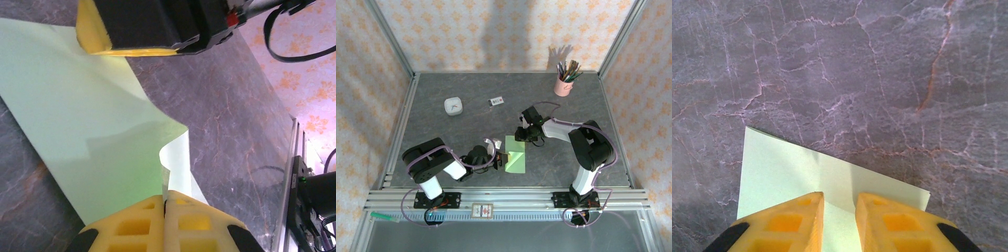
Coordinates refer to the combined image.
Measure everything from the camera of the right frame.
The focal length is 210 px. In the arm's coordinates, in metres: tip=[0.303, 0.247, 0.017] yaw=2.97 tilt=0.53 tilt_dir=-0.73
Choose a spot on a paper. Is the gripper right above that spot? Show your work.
Paper: pixel (787, 168)
Where the gripper would land: (844, 199)
Error right in the picture ≈ -0.032 m
Error up in the picture ≈ 0.010 m
Picture right, in the arm's axes = (cos(yaw), sin(yaw)) = (cos(2.97), sin(2.97)) = (-0.985, 0.171)
Picture up, in the arm's axes = (-sin(yaw), cos(yaw)) = (-0.171, -0.985)
Move = error right × picture right + error up × picture up = -0.032 × (-0.985, 0.171) + 0.010 × (-0.171, -0.985) = (0.030, -0.015) m
Target = tip + move = (0.303, 0.247) + (0.030, -0.015) = (0.333, 0.232) m
Distance to move = √(0.030² + (-0.015)²) = 0.034 m
Lined up (within 0.02 m)? 0.034 ≥ 0.02, so no
